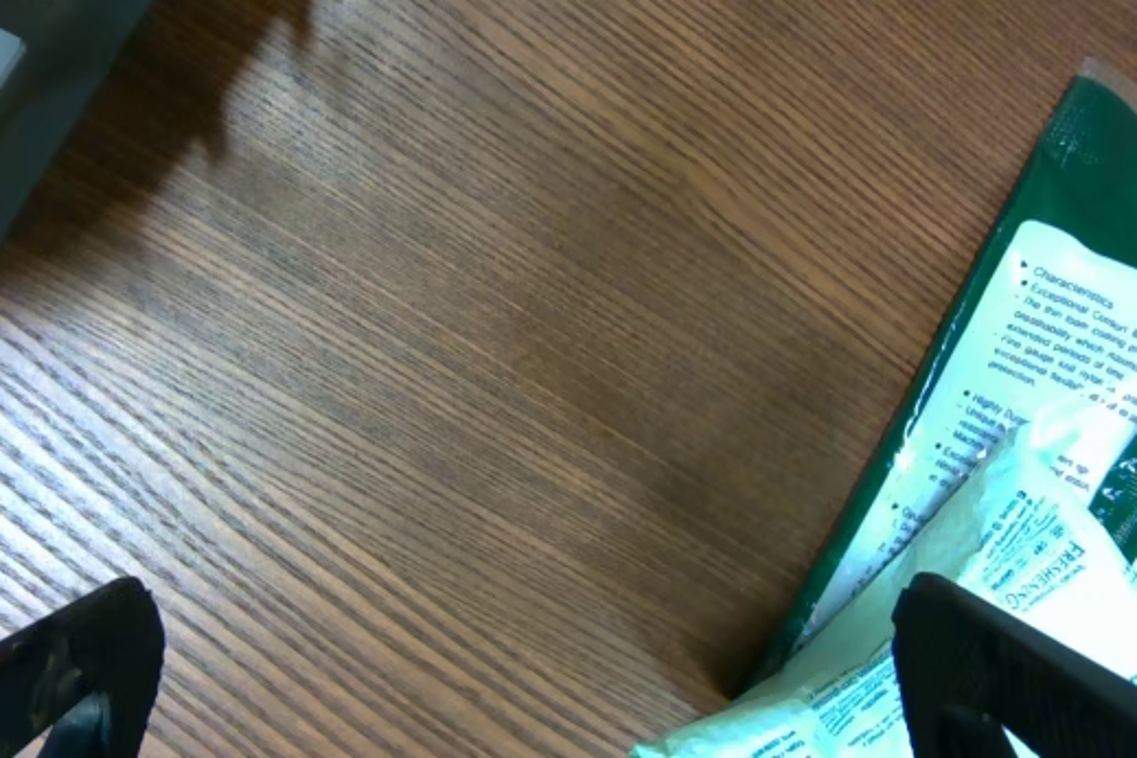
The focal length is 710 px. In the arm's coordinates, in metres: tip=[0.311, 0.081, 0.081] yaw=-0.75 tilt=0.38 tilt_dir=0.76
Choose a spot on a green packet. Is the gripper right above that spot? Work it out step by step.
Green packet: at (1083, 312)
Spot straight below the gripper: (521, 466)
Gap right in the picture ≈ 0.139 m
Gap up in the picture ≈ 0.041 m
Picture right, in the arm's axes = (cos(yaw), sin(yaw)) = (cos(-0.75), sin(-0.75)) = (0.732, -0.682)
Picture up, in the arm's axes = (-sin(yaw), cos(yaw)) = (0.682, 0.732)
Move = gap right × picture right + gap up × picture up = 0.139 × (0.732, -0.682) + 0.041 × (0.682, 0.732) = (0.130, -0.065) m
New position = tip + move = (0.311, 0.081) + (0.130, -0.065) = (0.441, 0.016) m
Distance to move = √(0.130² + (-0.065)²) = 0.145 m
Lined up (within 0.02 m)? 0.145 ≥ 0.02, so no
